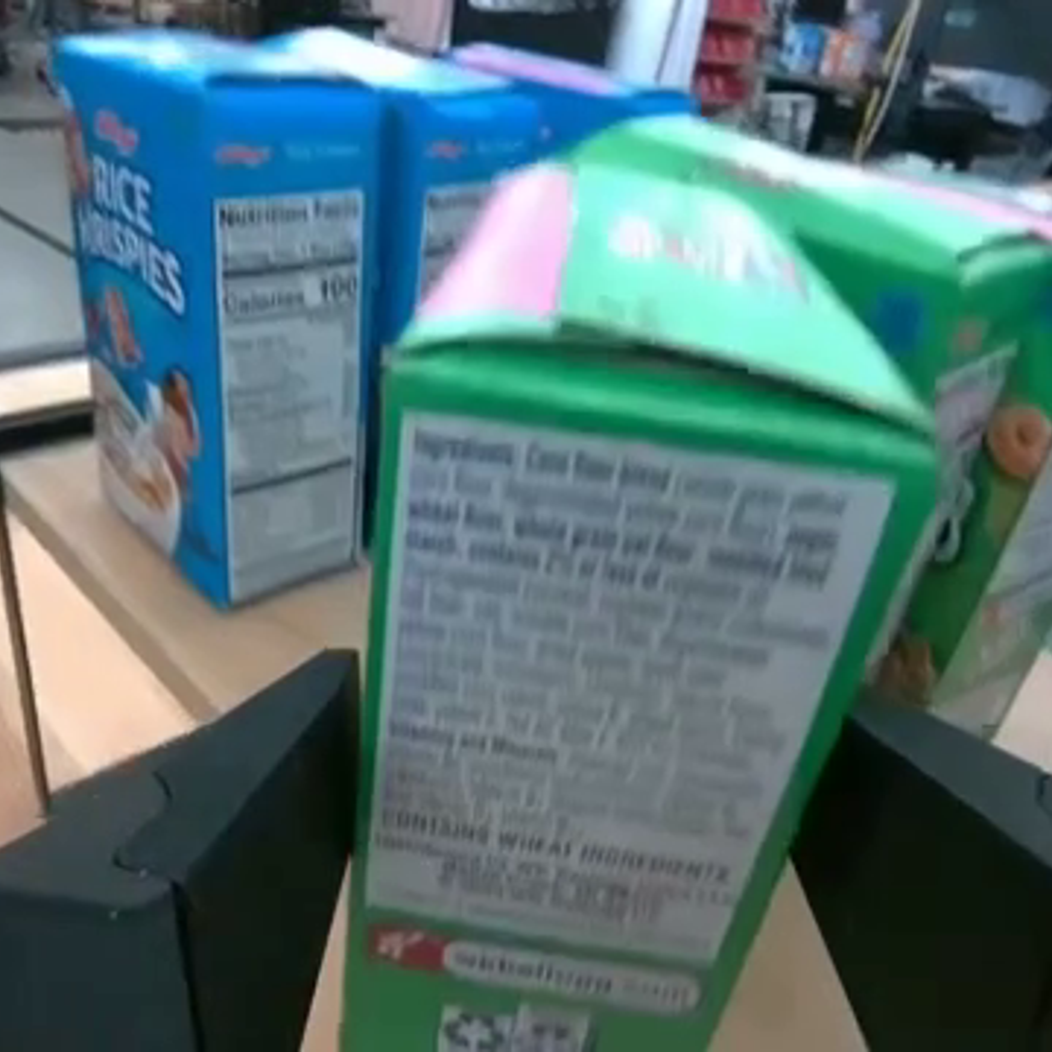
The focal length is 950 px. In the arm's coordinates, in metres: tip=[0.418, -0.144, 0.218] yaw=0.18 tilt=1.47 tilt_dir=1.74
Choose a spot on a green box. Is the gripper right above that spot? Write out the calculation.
Green box: pixel (629, 588)
Going straight down, the gripper lands at: (570, 695)
Offset right in the image ≈ 0.001 m
Offset up in the image ≈ -0.017 m (measured parallel to the ground, though from here the point appears above the landing spot)
Image right, in the arm's axes = (cos(yaw), sin(yaw)) = (cos(0.18), sin(0.18)) = (0.984, 0.179)
Image up, in the arm's axes = (-sin(yaw), cos(yaw)) = (-0.179, 0.984)
Move = offset right × image right + offset up × image up = 0.001 × (0.984, 0.179) + (-0.017) × (-0.179, 0.984) = (0.004, -0.017) m
New position = tip + move = (0.418, -0.144) + (0.004, -0.017) = (0.422, -0.161) m
Distance to move = √(0.004² + (-0.017)²) = 0.017 m
Lined up (within 0.02 m)? 0.017 < 0.02, so yes
